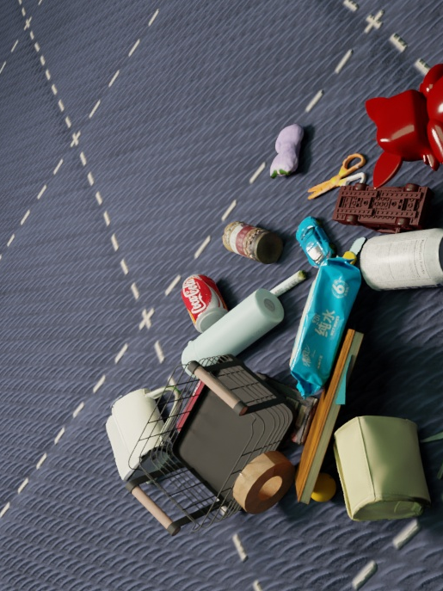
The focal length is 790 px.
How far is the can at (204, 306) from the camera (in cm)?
139.8
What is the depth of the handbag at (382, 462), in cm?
100.0
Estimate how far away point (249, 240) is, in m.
1.33
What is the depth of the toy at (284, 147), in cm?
137.8
